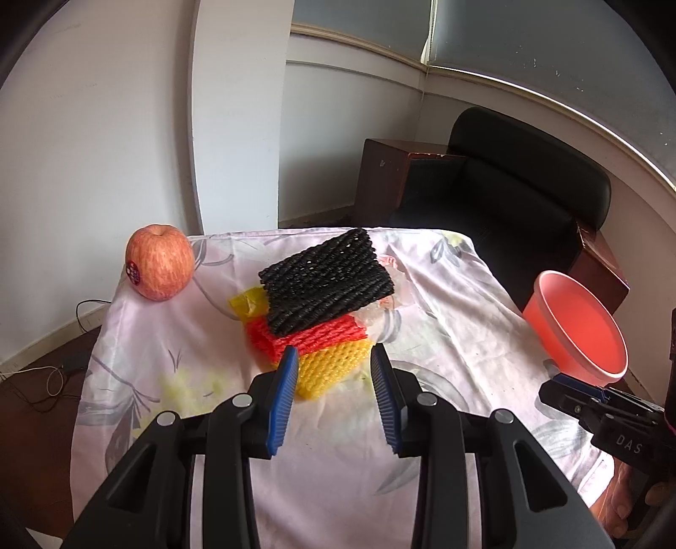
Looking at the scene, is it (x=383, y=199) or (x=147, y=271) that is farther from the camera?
(x=383, y=199)

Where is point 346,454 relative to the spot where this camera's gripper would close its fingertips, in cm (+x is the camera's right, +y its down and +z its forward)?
(0.7, 8.7, 3.1)

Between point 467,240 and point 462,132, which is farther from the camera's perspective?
point 462,132

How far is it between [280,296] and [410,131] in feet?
5.14

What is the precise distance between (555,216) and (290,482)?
1156 mm

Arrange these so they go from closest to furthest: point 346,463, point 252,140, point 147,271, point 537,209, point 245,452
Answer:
point 245,452, point 346,463, point 147,271, point 252,140, point 537,209

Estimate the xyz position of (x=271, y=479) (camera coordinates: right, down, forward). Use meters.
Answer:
(-0.044, 0.132, 0.139)

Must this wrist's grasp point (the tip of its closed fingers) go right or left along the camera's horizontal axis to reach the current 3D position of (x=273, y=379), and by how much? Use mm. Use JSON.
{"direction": "left", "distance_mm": 23}

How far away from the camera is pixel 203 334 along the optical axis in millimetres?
221

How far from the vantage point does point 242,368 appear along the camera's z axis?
0.666 ft

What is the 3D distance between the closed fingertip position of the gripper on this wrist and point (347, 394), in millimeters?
88

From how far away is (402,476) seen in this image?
0.490 ft

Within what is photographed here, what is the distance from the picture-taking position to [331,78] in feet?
2.78

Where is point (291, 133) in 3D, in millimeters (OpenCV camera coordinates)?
(-188, -639, 936)

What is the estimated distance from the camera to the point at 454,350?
24.4cm

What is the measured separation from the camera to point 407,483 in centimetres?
14.5

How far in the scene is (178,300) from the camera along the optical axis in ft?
0.80

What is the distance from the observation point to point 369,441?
171mm

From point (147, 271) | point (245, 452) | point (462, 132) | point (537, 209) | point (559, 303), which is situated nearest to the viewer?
point (245, 452)

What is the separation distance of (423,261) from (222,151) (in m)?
0.62

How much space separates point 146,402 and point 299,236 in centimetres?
26.7

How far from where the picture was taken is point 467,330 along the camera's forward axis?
0.879 ft

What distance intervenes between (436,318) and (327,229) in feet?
0.61

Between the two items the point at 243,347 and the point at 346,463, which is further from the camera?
the point at 243,347

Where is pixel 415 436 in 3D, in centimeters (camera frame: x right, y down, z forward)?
(2.4, 4.4, 6.6)

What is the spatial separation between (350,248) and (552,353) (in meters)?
0.29

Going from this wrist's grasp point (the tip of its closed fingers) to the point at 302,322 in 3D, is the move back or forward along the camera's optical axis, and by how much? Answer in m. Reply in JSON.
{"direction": "forward", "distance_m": 0.042}
